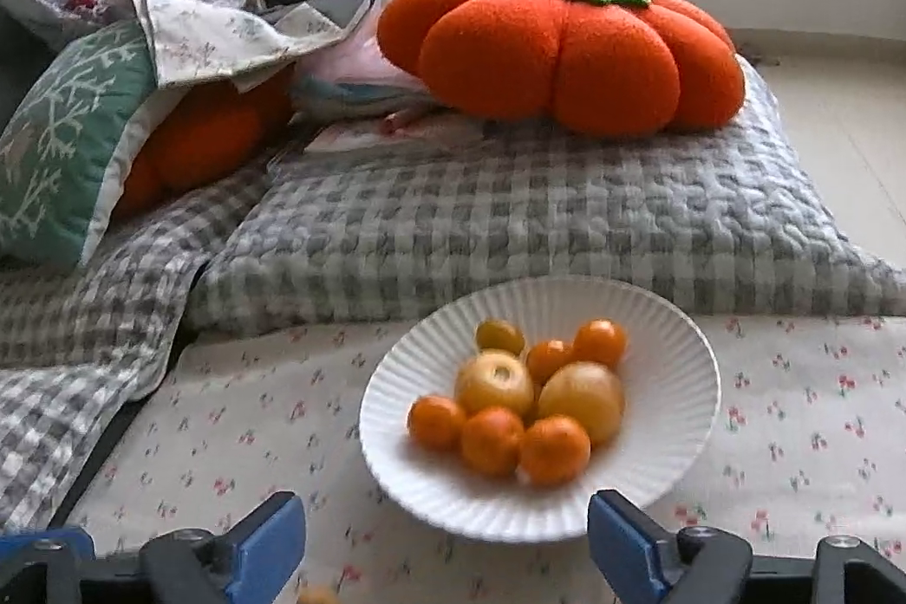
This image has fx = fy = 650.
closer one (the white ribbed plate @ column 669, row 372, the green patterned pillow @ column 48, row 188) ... The white ribbed plate.
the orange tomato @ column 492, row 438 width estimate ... 3.4 cm.
